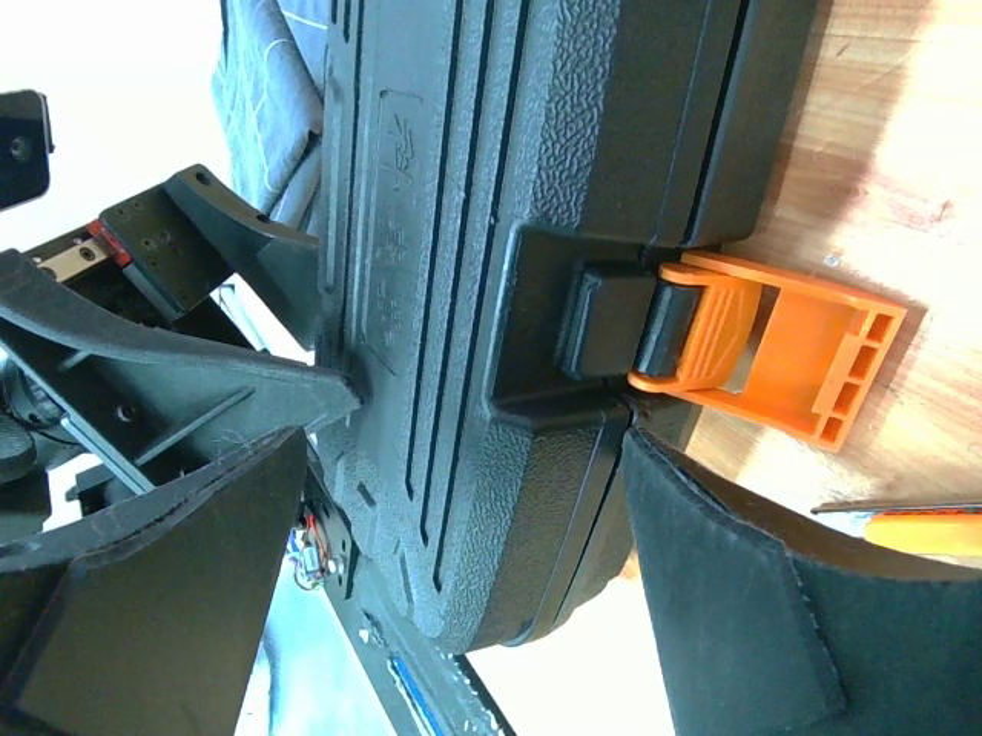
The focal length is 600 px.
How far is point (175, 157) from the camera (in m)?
0.589
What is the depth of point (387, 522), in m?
0.205
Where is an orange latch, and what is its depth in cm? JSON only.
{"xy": [826, 338], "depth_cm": 13.1}
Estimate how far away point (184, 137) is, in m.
0.583
